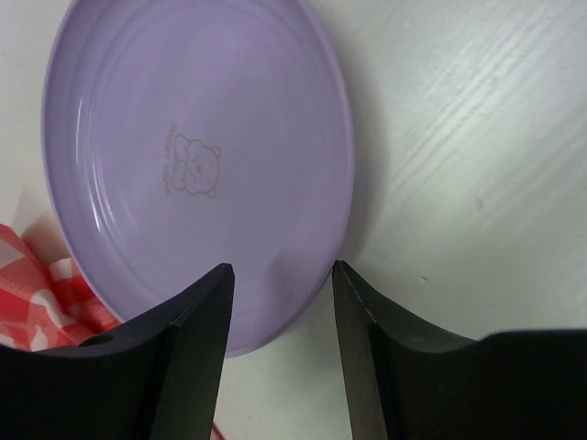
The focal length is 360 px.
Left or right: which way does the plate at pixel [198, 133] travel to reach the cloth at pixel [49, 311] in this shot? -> left
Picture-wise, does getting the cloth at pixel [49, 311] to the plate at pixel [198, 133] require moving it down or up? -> up
